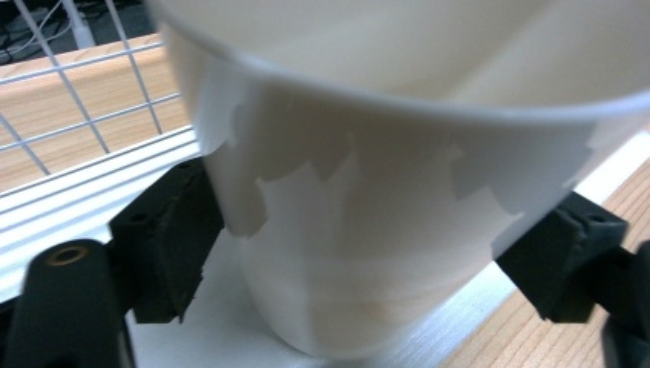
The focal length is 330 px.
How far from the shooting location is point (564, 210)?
0.239ft

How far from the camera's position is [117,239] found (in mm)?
67

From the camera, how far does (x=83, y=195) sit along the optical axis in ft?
0.495

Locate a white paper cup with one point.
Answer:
[384,230]

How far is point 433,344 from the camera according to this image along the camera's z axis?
0.370 feet

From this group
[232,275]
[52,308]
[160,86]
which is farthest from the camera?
[160,86]

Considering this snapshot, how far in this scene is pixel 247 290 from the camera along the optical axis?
12.0cm

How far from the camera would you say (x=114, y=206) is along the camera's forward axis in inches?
5.85

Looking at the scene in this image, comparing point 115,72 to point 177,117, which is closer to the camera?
point 177,117

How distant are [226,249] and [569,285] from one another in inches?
4.06

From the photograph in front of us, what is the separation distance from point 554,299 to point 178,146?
169mm

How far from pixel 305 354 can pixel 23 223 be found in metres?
0.132

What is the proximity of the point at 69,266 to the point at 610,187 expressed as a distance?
0.241 metres

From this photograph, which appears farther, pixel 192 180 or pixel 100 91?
pixel 100 91

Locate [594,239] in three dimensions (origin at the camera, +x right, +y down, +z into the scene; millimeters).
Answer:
(56, 12, 68)

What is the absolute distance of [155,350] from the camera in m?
0.105

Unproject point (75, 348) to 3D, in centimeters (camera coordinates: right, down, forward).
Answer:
(-3.6, 2.3, 4.7)

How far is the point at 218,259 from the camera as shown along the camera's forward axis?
4.99 inches
